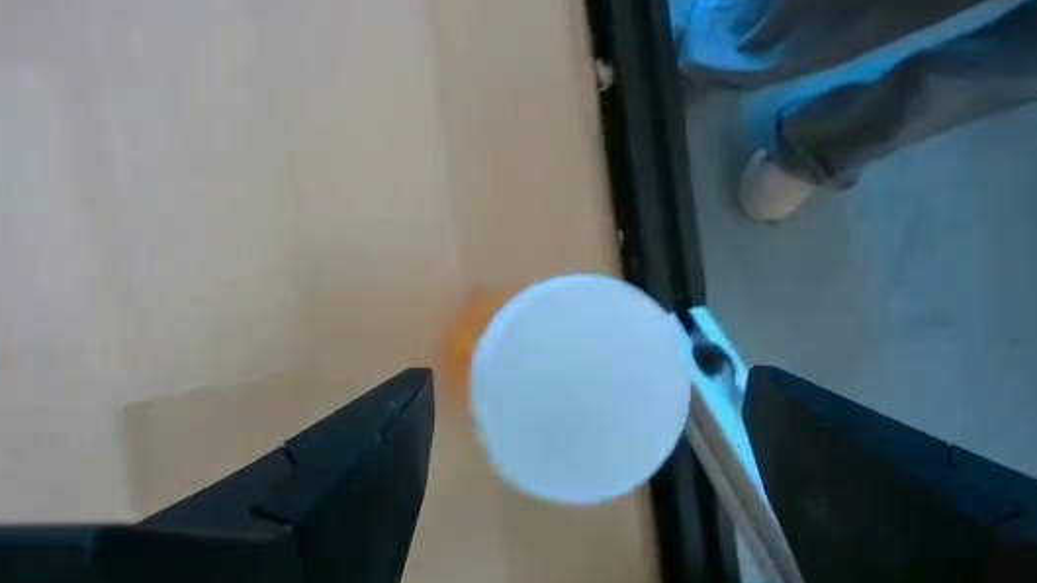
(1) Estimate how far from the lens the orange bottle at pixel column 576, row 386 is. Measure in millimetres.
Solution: 121 millimetres
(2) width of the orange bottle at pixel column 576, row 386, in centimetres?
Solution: 4.3 centimetres
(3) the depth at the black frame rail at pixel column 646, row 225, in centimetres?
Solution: 19.7 centimetres
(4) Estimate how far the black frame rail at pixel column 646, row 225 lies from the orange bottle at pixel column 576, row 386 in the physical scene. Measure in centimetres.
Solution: 9.0 centimetres
